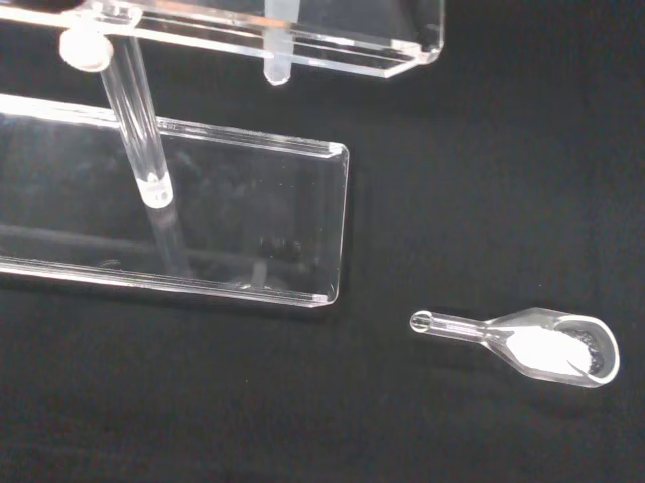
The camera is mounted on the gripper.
the depth at the spot at pixel <407, 121>?
1: 54.2 inches
2: 28.1 inches
3: 7.5 inches
4: 14.5 inches
-> 4
Camera-to-spot at pixel <625, 203> range?
1: 10.2 inches
2: 14.4 inches
3: 20.5 inches
-> 2
Tell me the distance from the camera to the spot at pixel <244, 169>.
1: 27.6 inches
2: 13.5 inches
-> 2
How far does the camera sit from the spot at pixel <326, 367>?
1: 12.1 inches
2: 7.1 inches
-> 1
Camera-to-spot at pixel <176, 141> range?
1: 13.5 inches
2: 6.7 inches
-> 1
